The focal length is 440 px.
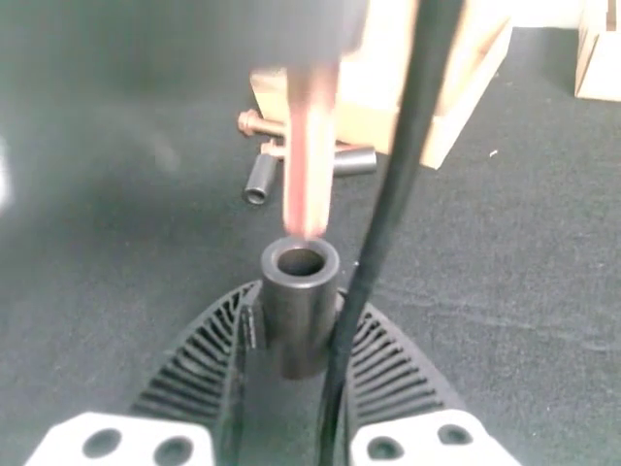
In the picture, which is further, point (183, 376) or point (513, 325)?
point (513, 325)

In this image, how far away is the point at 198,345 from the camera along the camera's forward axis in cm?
9.8

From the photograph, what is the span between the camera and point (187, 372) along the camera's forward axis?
89 millimetres

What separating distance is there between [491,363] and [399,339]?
15.4 centimetres

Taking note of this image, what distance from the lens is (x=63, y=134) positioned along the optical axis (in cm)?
39.9

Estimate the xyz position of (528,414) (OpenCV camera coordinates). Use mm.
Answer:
(105, 89, 210)

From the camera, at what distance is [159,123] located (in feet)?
1.286

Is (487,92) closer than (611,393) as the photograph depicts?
No

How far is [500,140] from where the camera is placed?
0.326 m

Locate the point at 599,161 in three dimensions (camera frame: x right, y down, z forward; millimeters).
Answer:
(197, -43, 297)

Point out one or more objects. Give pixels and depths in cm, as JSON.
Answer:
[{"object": "spare bolt", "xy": [249, 121], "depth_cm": 35.3}, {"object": "spare sleeve", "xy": [258, 182], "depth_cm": 31.1}]

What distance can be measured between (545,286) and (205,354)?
0.727ft

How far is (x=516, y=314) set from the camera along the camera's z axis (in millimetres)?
243

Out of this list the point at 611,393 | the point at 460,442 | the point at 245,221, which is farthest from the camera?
the point at 245,221

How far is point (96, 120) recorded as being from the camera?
407 millimetres

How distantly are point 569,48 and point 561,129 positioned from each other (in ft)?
0.357

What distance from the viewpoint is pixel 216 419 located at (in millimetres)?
81

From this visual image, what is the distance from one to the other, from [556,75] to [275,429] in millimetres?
343
